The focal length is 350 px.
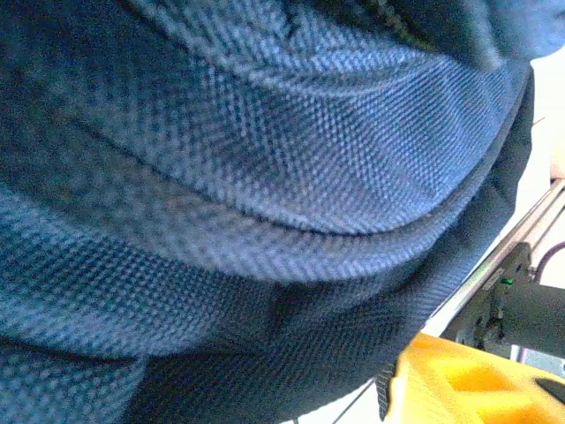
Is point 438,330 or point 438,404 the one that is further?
point 438,330

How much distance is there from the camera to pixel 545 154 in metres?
0.458

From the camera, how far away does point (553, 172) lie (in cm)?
50.8

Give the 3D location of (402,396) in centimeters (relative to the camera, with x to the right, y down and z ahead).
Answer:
(2.6, 4.0, 7.5)

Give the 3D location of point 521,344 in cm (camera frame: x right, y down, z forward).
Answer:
(22.7, 12.3, 32.6)

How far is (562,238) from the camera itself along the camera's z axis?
524 millimetres

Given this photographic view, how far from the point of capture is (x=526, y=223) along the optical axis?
419mm

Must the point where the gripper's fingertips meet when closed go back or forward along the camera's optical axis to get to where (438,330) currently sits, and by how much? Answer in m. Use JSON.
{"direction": "forward", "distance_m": 0.193}

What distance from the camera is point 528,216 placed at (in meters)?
0.424

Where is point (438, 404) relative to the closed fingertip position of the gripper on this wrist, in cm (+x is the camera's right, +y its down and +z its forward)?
(2.6, -0.2, -3.5)

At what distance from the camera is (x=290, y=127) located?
6.2 centimetres

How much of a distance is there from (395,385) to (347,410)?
15.6 cm

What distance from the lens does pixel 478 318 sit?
1.055 feet

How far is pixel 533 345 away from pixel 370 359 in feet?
1.099

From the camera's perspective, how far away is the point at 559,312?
0.299 meters

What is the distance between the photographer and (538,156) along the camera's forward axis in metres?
0.440

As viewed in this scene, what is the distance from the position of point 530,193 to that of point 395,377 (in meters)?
0.451

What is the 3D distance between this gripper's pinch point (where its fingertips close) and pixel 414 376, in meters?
0.035

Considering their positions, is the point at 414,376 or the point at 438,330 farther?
the point at 438,330

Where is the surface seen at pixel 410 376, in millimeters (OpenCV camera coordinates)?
(27, 33, 71)

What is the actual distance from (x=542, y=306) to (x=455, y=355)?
312mm

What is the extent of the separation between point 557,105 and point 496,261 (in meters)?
0.283
